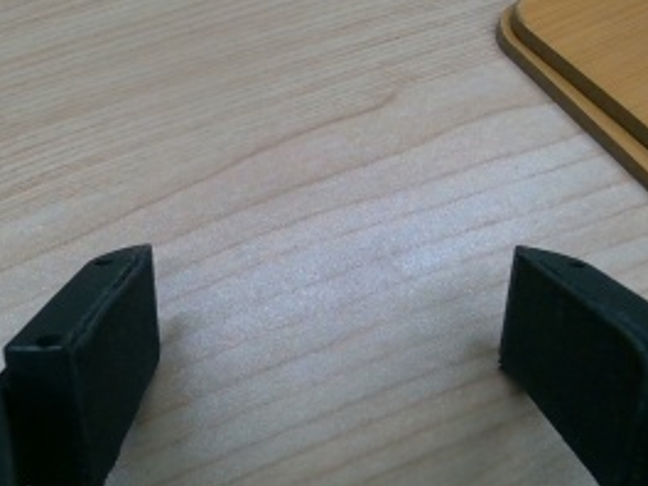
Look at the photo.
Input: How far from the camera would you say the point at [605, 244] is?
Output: 4.8 inches
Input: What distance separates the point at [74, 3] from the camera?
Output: 6.1 inches
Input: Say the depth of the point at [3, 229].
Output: 4.5 inches
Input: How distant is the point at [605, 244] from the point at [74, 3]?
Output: 6.2 inches
